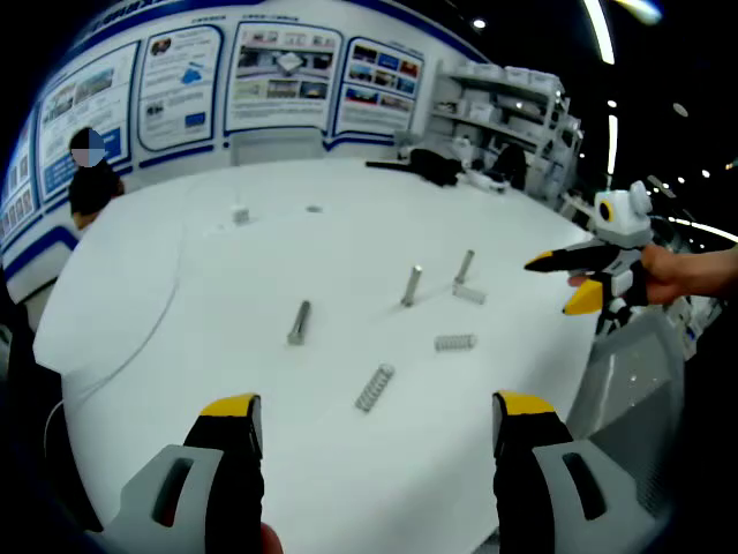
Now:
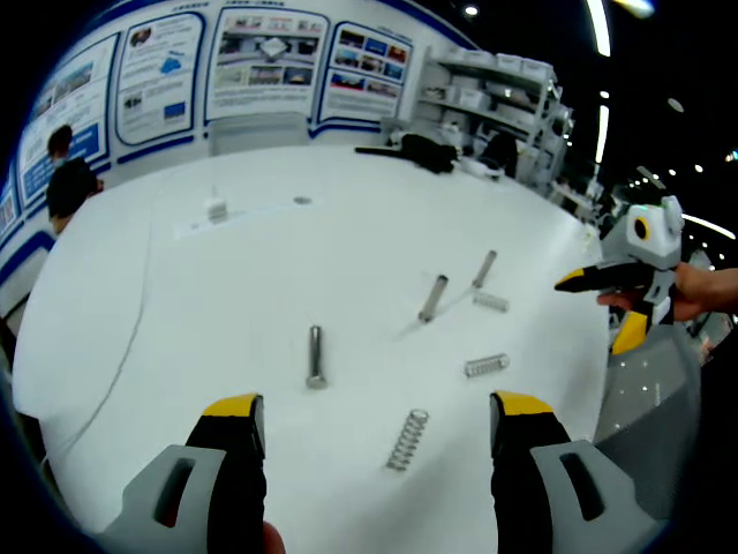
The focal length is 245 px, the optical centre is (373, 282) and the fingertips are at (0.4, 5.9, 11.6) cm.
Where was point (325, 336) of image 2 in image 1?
[312, 309]
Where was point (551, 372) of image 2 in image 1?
[520, 354]
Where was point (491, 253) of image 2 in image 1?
[469, 252]
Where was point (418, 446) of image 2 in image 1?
[383, 394]
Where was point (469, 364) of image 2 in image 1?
[439, 339]
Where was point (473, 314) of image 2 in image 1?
[451, 303]
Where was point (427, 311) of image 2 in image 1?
[408, 297]
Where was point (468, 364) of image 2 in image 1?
[438, 339]
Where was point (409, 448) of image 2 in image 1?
[374, 394]
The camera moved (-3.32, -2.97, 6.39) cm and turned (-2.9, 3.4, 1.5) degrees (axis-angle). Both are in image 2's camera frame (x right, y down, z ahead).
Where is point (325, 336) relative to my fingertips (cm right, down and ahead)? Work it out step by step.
Same point in image 1: (312, 309)
Lens distortion: small
With the camera's turn undone = (312, 309) rotated by (2.9, -3.4, -1.5) degrees = (297, 299)
Disparity in y = 299 - 336 = -37 px
Pixels from centre = 299 - 282 = 17 px
Depth = (focal length · move down - pixels from centre · move ahead) / disparity = (245 · (-2.97) - 17 · 6.39) / (-37) = (-727.65 - 108.63) / (-37) = -836.28 / (-37) = 22.6 cm
Right of the camera ≈ -4.6 cm
Down from the camera ≈ 5.1 cm
Offset = (right, down, depth) - fingertips = (-4.6, 5.1, 22.6) - (0.4, 5.9, 11.6) = (-5.0, -0.8, 11.0) cm
Is that point where the fingertips would close? no
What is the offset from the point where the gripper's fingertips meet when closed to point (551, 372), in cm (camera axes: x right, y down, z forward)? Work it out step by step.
Same point in image 1: (520, 354)
Lens distortion: too large to triangulate
Estimated depth ≈ 22.8 cm
Right of the camera ≈ 22.0 cm
Down from the camera ≈ 11.1 cm
Offset = (right, down, depth) - fingertips = (22.0, 11.1, 22.8) - (0.4, 5.9, 11.6) = (21.6, 5.2, 11.2) cm
Is that point where the fingertips would close? no
